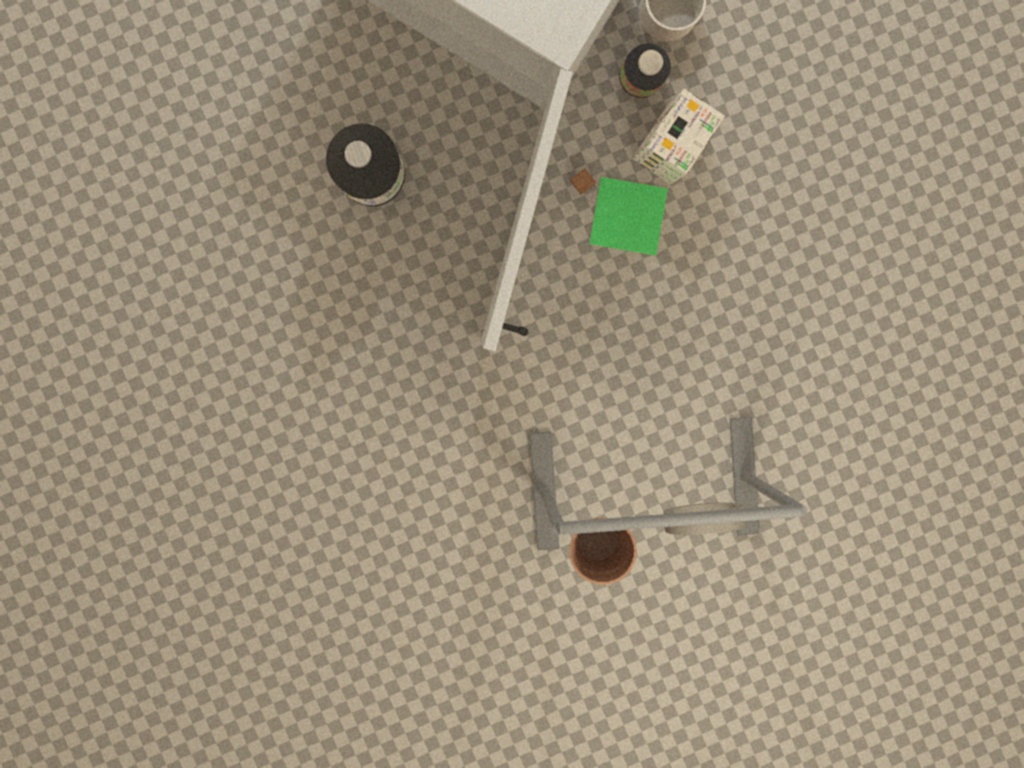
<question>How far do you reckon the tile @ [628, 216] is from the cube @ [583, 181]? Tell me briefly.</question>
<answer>8 cm or so.</answer>
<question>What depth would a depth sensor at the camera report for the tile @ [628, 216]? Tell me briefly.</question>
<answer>About 238 cm from the camera.</answer>
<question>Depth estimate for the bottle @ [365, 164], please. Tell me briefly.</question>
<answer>The depth is 207 cm.</answer>
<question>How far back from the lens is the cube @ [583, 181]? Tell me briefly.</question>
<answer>It's 235 cm away.</answer>
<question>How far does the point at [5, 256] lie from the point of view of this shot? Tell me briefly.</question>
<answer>Depth: 236 cm.</answer>
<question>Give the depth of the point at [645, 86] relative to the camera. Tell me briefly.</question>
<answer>228 cm or so.</answer>
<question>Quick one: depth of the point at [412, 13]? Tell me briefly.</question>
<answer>Somewhere near 235 cm.</answer>
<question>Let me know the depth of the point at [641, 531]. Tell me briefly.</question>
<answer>Estimated at 240 cm.</answer>
